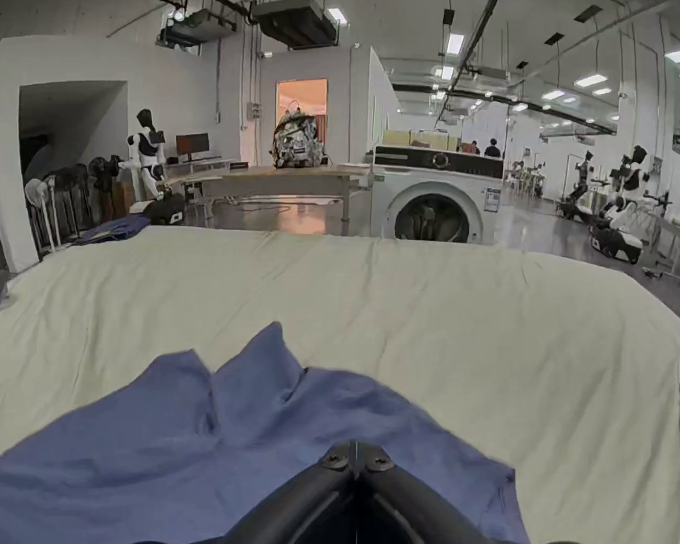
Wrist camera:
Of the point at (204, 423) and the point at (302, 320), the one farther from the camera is the point at (302, 320).
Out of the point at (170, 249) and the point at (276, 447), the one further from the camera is the point at (170, 249).
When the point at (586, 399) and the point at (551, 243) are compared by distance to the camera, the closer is the point at (586, 399).
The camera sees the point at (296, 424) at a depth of 28 centimeters.
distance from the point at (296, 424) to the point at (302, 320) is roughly 19 centimeters
